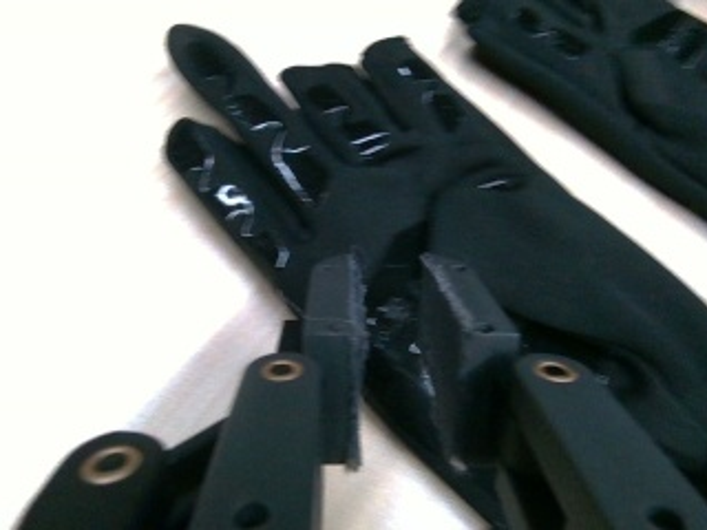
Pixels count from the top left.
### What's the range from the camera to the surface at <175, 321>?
0.130 m

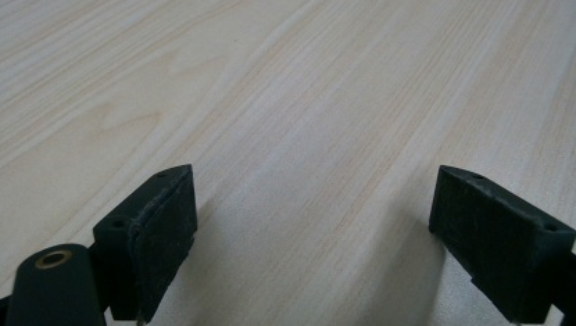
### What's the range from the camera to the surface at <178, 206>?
0.078 m

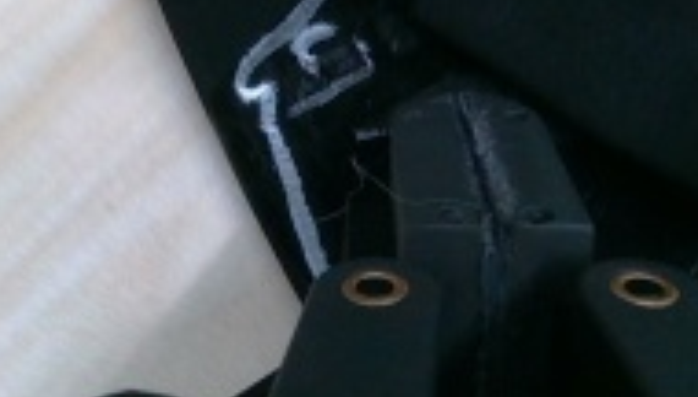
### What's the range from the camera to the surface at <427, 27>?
0.114 m

